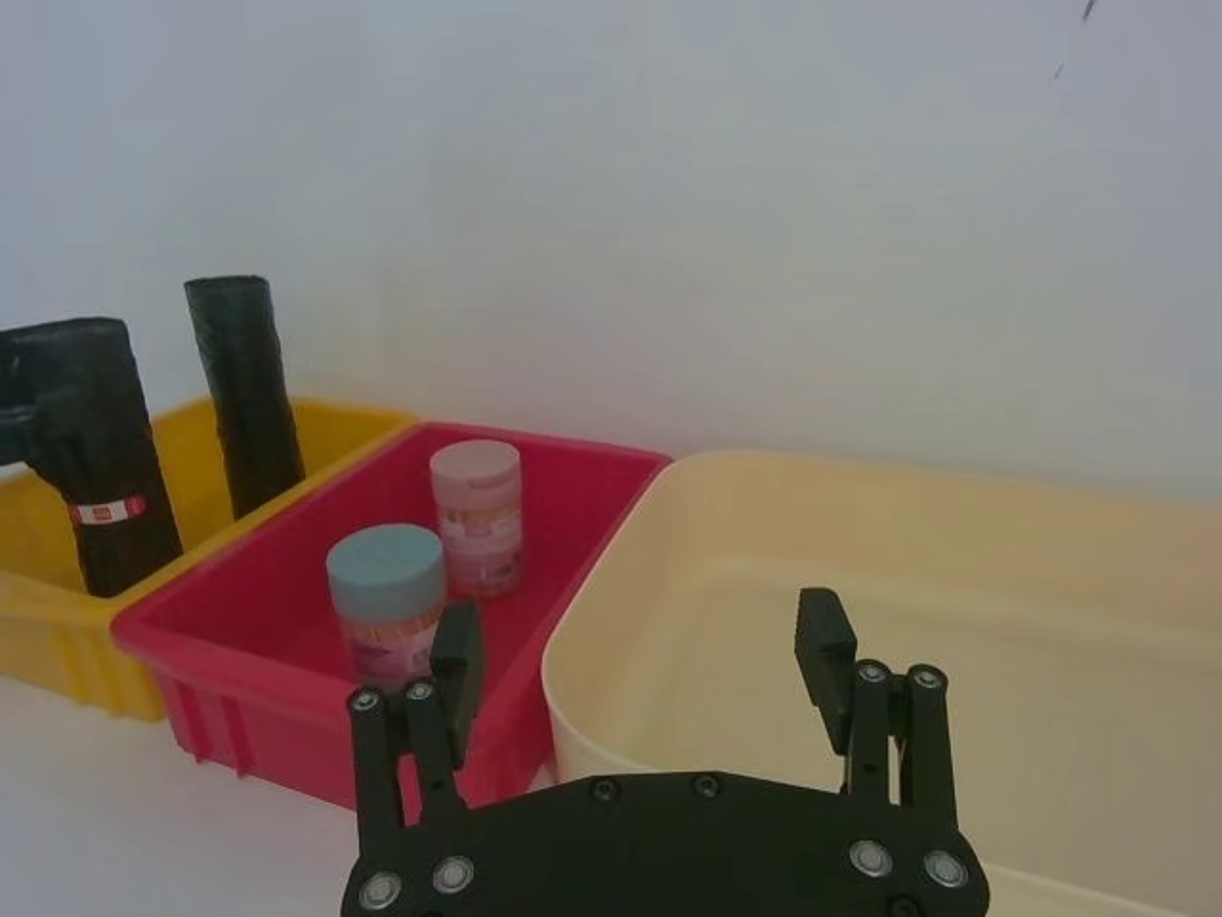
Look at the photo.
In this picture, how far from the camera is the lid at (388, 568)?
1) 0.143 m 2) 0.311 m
2

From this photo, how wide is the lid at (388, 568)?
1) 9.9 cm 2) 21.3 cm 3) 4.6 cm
3

